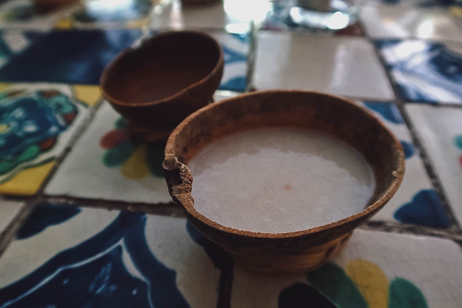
Input: between the white frothy drink at (279,180) and the ceramic tile at (114,164) which is further from camera
Output: The ceramic tile.
Input: How long is the white frothy drink at (279,180), as best you can tell (m)? Round it.
Output: About 0.09 meters.
